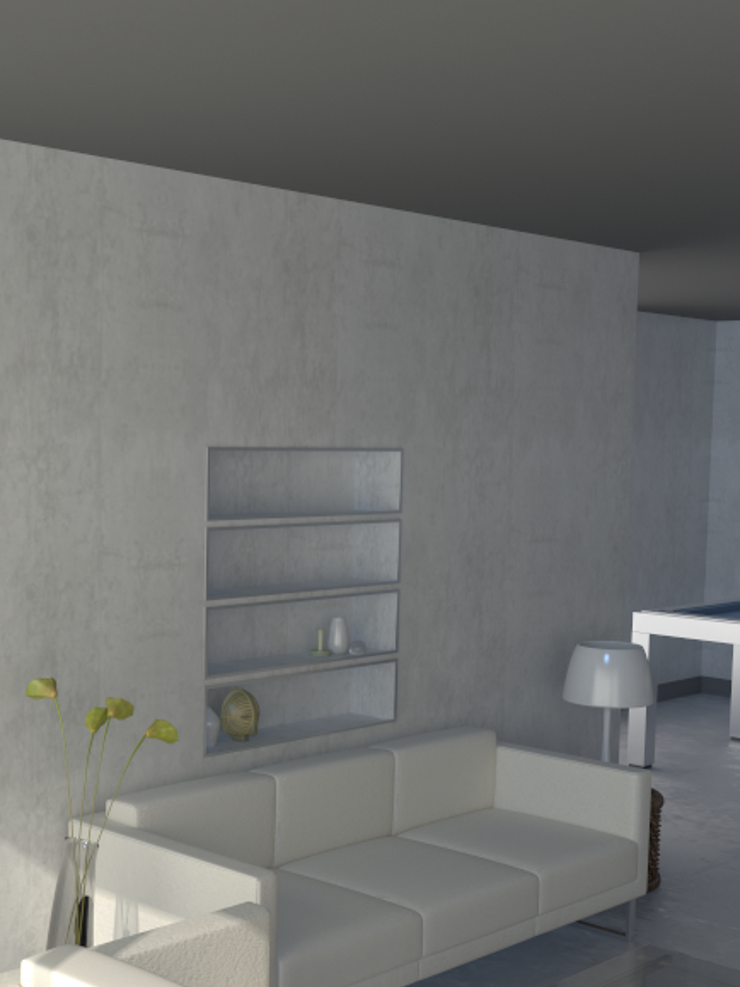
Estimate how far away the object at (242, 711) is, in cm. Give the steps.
Opposite edges: (239, 687), (239, 741)
True size ≈ 18.1 cm
Size in pixels = 741 - 687 = 54 px
Focal length ≈ 1510 px
Depth = focal length * true size / size in pixels = 1510 * 18.1 / 54 = 506.1 cm
